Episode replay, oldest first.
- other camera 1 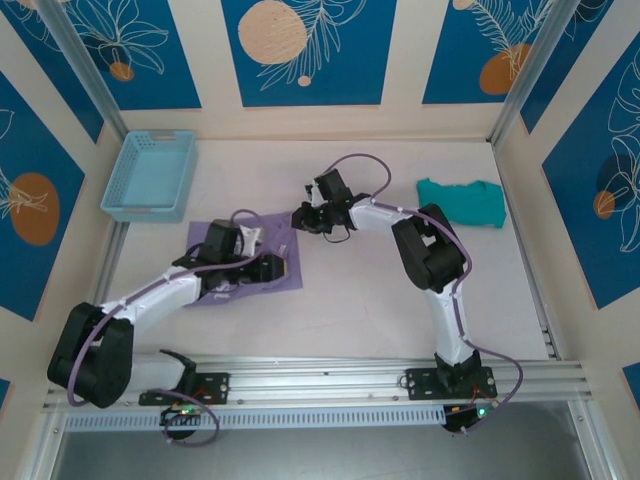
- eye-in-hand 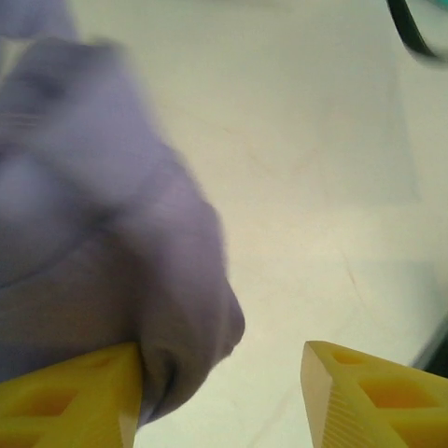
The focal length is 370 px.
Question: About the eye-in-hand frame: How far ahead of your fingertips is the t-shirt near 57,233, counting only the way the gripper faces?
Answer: ~13 mm

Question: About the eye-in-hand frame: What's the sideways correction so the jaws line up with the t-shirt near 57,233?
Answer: left by 42 mm

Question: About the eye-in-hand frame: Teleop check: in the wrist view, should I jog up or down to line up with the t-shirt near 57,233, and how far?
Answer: up by 30 mm

